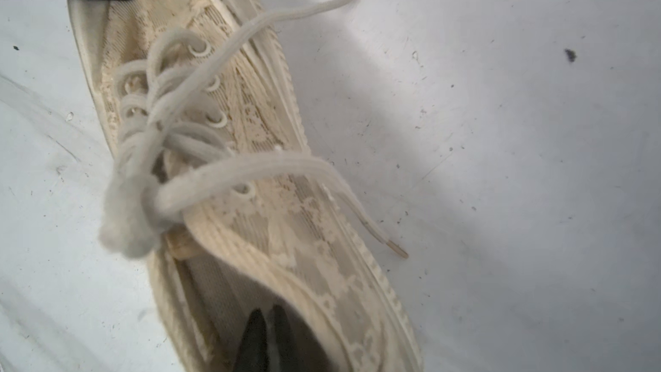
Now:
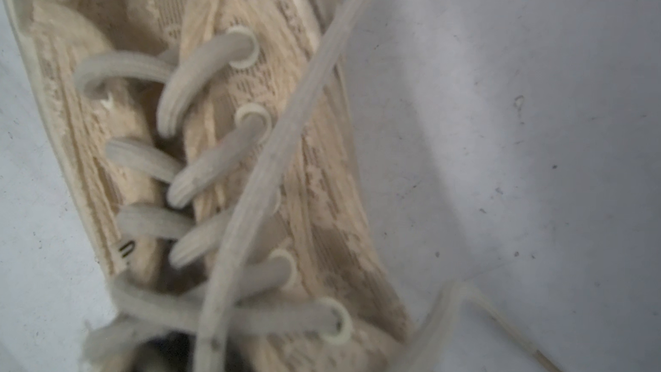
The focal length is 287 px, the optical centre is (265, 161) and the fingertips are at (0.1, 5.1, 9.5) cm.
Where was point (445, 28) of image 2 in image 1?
[356, 28]
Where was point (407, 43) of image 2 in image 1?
[336, 42]
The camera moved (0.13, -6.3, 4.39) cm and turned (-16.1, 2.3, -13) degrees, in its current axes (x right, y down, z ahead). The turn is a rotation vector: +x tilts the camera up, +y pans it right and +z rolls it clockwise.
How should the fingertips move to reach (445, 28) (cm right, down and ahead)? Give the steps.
In image 1: (356, 28)
Lens distortion: small, but non-square pixels can throw off triangulation
Depth by eye ≈ 11.4 cm
Right of the camera ≈ 7.2 cm
Down from the camera ≈ -4.9 cm
From the fingertips = (right, down, depth) − fingertips = (7.2, -4.9, 11.4) − (0.1, 5.1, 9.5) = (7.1, -10.0, 1.9) cm
Between the fingers? no
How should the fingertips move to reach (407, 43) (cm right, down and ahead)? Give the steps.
In image 1: (336, 42)
Lens distortion: small
Corrected for the turn = (336, 42) rotated by (16.1, -2.3, 13) degrees = (374, -42)
Parallax in y = -42 − 43 = -85 px
Pixels from centre = -42 − 161 = -203 px
Depth = (focal length × move down − pixels from centre × move ahead) / parallax = (287 × (-6.3) − (-203) × 4.39) / (-85) = (-1808.1 − (-891.17)) / (-85) = -916.93 / (-85) = 10.8 cm
Right of the camera ≈ 5.3 cm
Down from the camera ≈ -4.1 cm
From the fingertips = (right, down, depth) − fingertips = (5.3, -4.1, 10.8) − (0.1, 5.1, 9.5) = (5.2, -9.2, 1.3) cm
Between the fingers? no
